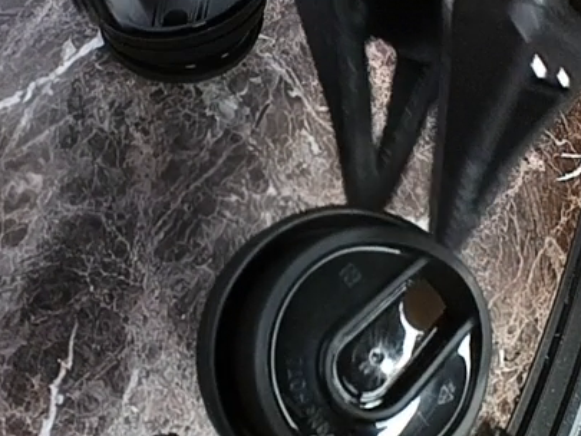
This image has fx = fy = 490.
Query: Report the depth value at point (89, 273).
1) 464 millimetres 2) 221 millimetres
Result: 2
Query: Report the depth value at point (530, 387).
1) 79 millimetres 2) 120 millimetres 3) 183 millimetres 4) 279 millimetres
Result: 4
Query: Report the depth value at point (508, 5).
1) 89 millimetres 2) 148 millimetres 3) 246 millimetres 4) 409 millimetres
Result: 1
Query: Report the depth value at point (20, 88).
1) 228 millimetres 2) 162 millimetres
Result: 1
